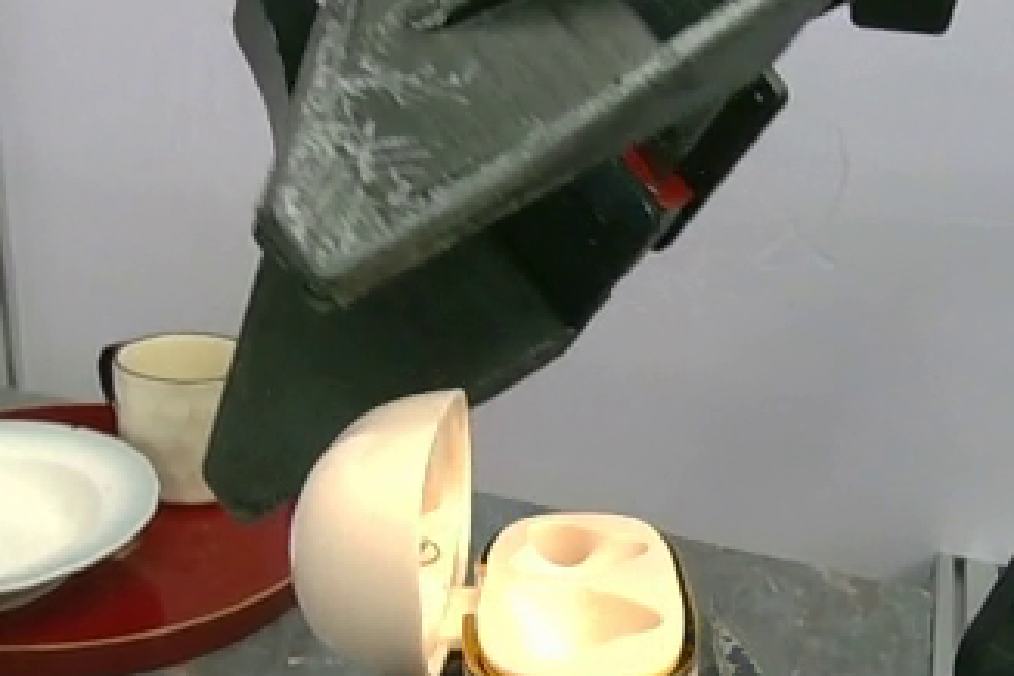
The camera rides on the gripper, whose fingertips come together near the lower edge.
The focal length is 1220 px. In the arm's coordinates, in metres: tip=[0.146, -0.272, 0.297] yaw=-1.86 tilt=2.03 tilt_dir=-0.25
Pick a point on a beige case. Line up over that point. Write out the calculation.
Beige case: at (575, 634)
Spot straight below the gripper: (590, 649)
Error right in the image ≈ -0.002 m
Error up in the image ≈ -0.025 m
Image right, in the arm's axes = (cos(yaw), sin(yaw)) = (cos(-1.86), sin(-1.86)) = (-0.285, -0.958)
Image up, in the arm's axes = (-sin(yaw), cos(yaw)) = (0.958, -0.285)
Move = error right × image right + error up × image up = -0.002 × (-0.285, -0.958) + (-0.025) × (0.958, -0.285) = (-0.023, 0.009) m
Goal = tip + move = (0.146, -0.272) + (-0.023, 0.009) = (0.123, -0.263) m
Length of the move = √((-0.023)² + 0.009²) = 0.025 m
Lined up to begin with (within 0.02 m)? 0.025 ≥ 0.02, so no
